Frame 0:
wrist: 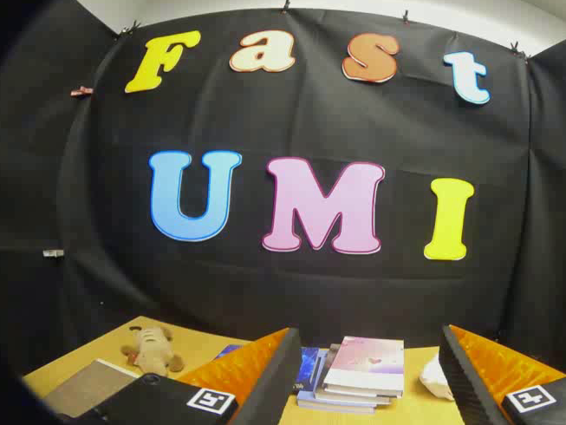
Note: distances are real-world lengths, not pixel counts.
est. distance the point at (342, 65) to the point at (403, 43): 28 centimetres
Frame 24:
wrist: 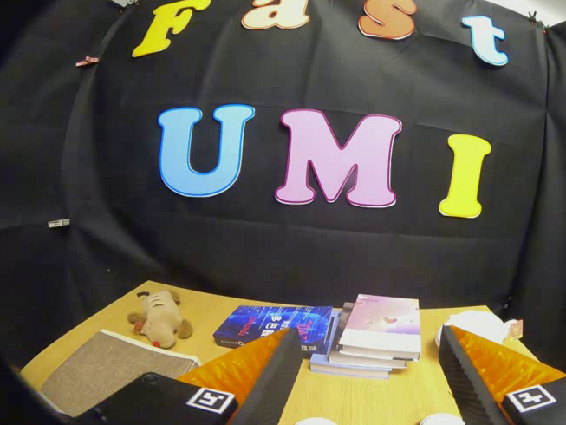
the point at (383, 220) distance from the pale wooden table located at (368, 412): 63 centimetres
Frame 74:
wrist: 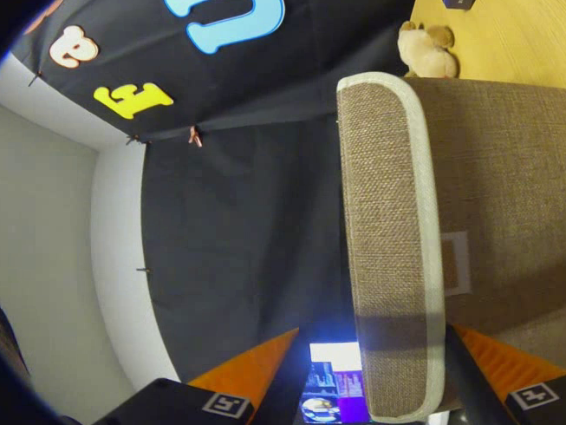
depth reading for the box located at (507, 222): 13 centimetres
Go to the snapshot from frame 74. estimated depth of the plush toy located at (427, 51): 37 centimetres
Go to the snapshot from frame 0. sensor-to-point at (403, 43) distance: 85 centimetres
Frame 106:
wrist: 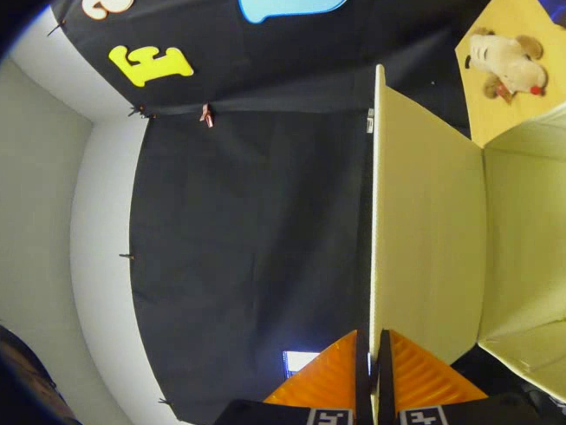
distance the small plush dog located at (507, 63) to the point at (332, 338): 108 centimetres
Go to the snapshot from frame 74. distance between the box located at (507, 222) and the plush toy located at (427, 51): 42 centimetres
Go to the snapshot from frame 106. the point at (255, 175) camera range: 111 centimetres
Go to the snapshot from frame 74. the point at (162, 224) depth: 135 centimetres
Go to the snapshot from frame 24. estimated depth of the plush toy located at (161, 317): 63 centimetres
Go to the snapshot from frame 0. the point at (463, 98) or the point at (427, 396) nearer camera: the point at (427, 396)
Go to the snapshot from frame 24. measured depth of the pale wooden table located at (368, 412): 37 centimetres
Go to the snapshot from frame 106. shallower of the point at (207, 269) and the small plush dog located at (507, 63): the small plush dog located at (507, 63)
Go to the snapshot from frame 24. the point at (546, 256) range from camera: 68 centimetres
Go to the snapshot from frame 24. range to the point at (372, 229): 84 centimetres
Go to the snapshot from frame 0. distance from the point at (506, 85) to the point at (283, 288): 125 centimetres
